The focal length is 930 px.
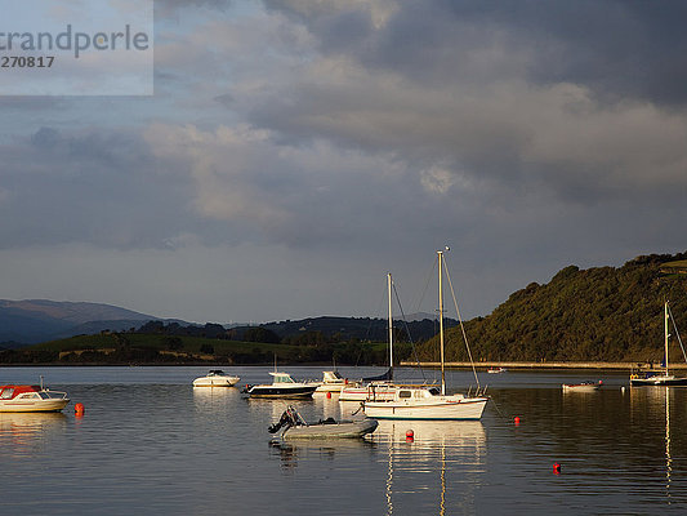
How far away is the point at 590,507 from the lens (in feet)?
113

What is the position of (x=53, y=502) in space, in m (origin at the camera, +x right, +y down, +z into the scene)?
(-11.26, 9.49, 36.08)

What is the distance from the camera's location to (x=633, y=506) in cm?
3463

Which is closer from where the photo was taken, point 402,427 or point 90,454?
point 90,454

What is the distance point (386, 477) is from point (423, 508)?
8039mm

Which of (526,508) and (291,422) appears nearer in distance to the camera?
(526,508)

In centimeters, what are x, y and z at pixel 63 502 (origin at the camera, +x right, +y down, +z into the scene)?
(-1085, 948, 3605)

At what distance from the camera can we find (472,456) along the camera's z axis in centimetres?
5036

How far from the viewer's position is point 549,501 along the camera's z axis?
3604 cm

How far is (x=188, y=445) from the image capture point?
5749cm

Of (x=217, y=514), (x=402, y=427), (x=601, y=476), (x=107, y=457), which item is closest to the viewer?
(x=217, y=514)

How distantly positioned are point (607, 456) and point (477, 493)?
600 inches

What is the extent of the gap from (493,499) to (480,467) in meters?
9.26

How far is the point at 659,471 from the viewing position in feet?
144

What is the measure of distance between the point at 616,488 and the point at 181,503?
1801 cm

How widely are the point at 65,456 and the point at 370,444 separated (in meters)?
17.8

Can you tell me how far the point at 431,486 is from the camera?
3971 cm

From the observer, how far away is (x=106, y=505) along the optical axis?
3558 centimetres

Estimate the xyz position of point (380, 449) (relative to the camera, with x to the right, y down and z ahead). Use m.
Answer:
(2.17, 11.11, 53.87)

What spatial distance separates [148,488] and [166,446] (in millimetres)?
17200

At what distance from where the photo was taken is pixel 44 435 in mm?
64541

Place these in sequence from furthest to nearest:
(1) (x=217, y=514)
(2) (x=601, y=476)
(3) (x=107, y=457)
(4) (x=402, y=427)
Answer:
(4) (x=402, y=427) > (3) (x=107, y=457) > (2) (x=601, y=476) > (1) (x=217, y=514)

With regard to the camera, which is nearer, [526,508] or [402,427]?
[526,508]
